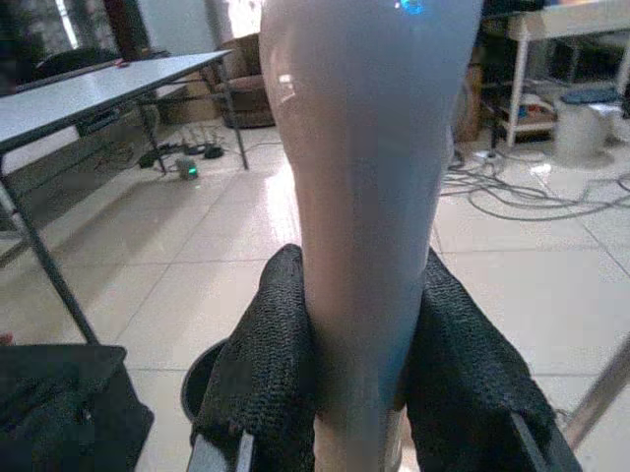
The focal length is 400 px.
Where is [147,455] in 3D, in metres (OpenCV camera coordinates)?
(-0.374, 0.474, 0.871)

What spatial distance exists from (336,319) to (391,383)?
0.67 inches

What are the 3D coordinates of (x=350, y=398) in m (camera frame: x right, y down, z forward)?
(0.006, 0.028, 0.071)

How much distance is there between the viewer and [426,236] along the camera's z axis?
0.06 meters

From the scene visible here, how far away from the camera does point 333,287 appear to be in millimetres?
61

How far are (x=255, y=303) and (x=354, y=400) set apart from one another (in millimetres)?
25

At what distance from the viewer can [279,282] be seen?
0.07m

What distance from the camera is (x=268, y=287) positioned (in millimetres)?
68

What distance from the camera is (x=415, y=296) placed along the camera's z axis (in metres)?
0.06

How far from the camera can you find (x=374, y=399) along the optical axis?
7.1cm

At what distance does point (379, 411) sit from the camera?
0.07 m

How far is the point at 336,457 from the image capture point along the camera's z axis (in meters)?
0.08

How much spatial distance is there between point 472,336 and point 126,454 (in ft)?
3.23

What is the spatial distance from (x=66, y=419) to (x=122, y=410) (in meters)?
0.15

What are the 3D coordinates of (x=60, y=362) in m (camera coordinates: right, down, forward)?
(-0.532, 0.256, 0.823)

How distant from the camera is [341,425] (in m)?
0.08

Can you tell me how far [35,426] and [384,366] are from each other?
816 mm
